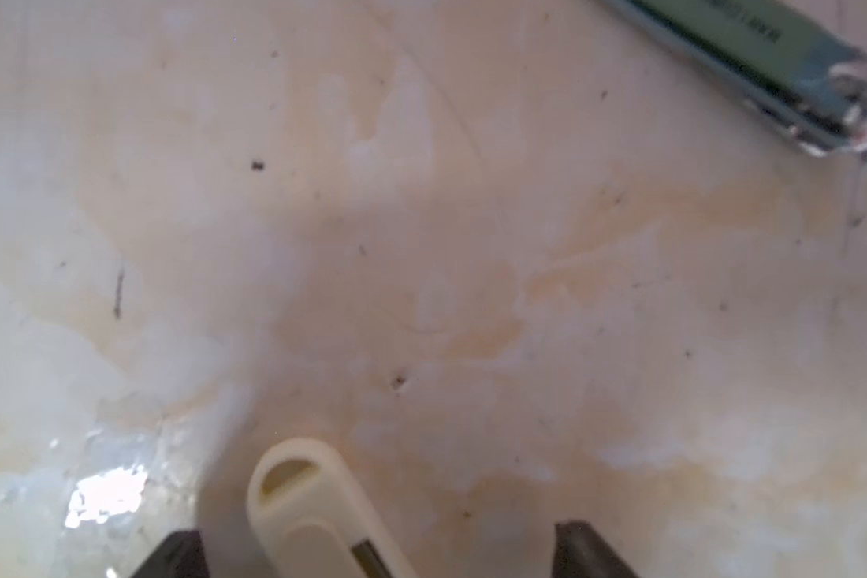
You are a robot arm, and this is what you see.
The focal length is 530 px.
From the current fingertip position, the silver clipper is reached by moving 5.6 cm right, 8.2 cm up and 3.4 cm forward.
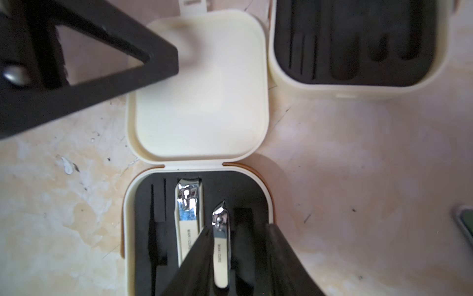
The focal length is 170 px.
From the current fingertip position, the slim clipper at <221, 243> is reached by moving 1.1 cm left, 2.1 cm down and 1.3 cm forward.
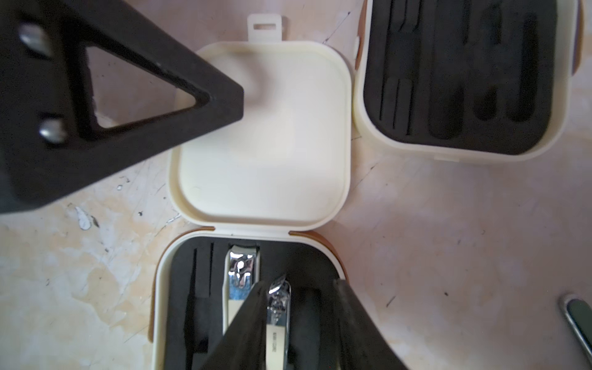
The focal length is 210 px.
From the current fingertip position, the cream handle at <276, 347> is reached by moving 1.1 cm left, 3.7 cm down and 0.1 cm forward.
